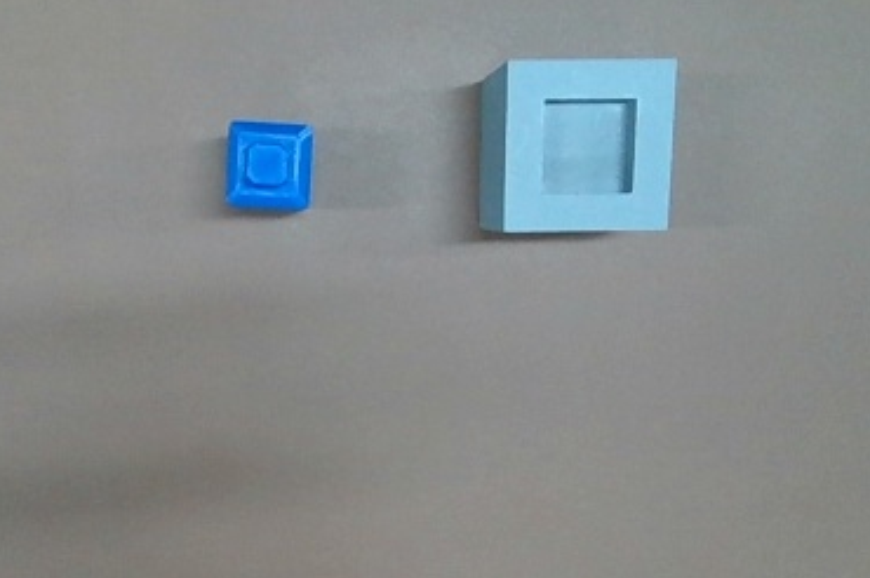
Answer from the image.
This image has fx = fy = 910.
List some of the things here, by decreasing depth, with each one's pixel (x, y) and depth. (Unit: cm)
- light blue square block: [586, 144]; 49.5 cm
- small blue cube: [269, 165]; 49.5 cm

